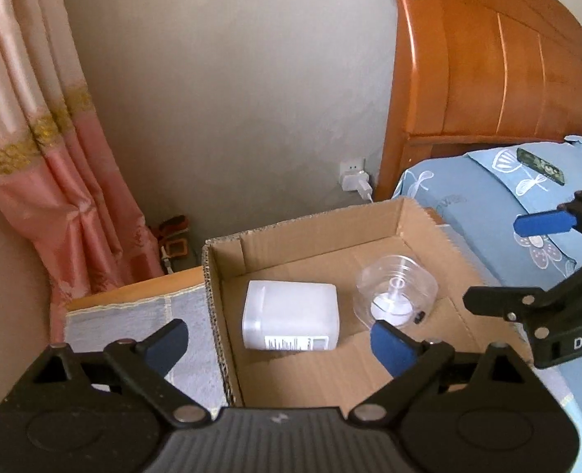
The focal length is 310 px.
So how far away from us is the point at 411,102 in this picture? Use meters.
In this image, the depth of the point at 411,102 is roughly 0.639 meters.
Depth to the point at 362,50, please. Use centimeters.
Relative to the camera, the point at 362,50 sits at a depth of 70.1 centimeters.
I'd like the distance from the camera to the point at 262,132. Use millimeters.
In camera coordinates, the point at 262,132 has a depth of 795 millimeters.
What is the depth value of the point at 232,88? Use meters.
The distance from the camera to the point at 232,88 is 0.690 meters.
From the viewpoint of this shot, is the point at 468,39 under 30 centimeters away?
No
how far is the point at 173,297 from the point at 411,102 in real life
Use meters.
The real-world distance between the point at 411,102 and the point at 173,297 is approximately 0.650 meters.
